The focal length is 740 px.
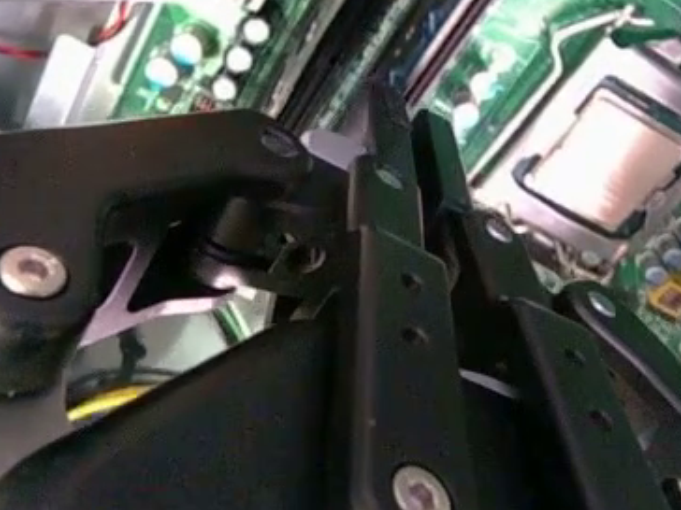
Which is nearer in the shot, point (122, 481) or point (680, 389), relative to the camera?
point (122, 481)

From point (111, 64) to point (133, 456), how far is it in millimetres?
158

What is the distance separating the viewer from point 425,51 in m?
0.177

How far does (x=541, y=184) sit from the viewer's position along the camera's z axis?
0.195m

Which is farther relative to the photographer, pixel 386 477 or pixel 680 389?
pixel 680 389

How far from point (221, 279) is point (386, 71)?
0.291 ft

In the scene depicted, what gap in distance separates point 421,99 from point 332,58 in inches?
1.02

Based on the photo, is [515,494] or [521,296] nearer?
[515,494]

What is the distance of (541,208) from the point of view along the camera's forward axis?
200 mm

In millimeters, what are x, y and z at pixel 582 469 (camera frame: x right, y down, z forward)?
(25, 22, 79)

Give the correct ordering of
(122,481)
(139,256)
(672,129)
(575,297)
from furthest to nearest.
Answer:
(672,129) > (575,297) > (139,256) > (122,481)

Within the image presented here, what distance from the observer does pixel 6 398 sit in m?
0.074

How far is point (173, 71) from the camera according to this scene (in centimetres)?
18.3

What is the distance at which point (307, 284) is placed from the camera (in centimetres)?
11.5

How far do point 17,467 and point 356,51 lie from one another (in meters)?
0.137

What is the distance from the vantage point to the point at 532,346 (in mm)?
97

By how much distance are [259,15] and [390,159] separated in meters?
0.057

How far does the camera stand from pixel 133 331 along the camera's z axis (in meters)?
0.262

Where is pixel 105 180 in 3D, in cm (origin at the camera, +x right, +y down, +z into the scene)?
(-2.9, -0.9, 9.1)

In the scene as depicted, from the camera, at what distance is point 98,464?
64 millimetres

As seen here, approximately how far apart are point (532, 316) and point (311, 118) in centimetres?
10.2

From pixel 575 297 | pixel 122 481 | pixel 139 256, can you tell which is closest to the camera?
pixel 122 481

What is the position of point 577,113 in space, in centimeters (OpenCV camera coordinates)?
(5.9, -3.5, 18.2)
